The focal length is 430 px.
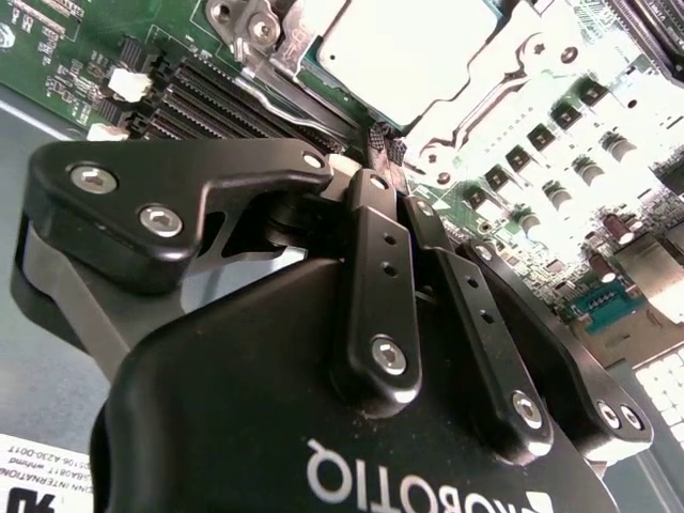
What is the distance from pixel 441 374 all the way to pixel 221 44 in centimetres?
11.6

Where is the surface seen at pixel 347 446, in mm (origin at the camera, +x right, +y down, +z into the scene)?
(1, 28, 61)

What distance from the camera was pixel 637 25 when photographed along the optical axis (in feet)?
0.414

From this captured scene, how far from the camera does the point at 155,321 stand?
7.1 centimetres

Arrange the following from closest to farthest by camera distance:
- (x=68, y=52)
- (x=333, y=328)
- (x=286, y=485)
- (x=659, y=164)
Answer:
(x=286, y=485)
(x=333, y=328)
(x=68, y=52)
(x=659, y=164)

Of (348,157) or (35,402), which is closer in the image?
(35,402)

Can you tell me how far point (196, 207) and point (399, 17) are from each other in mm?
83

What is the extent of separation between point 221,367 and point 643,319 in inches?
7.81

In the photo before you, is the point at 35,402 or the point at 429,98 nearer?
the point at 35,402

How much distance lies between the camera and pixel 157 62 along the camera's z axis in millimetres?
121

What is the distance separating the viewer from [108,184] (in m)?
0.075

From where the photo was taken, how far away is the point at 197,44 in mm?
131

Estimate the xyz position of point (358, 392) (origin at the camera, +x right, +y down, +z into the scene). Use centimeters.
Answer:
(0.3, 2.1, 6.6)

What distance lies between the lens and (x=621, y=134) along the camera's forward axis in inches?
5.94

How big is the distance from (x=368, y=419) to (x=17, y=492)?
7.0 centimetres

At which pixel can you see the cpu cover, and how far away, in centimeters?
(470, 112), 14.0 centimeters

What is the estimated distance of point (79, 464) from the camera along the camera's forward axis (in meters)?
0.088

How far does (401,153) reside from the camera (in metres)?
0.146
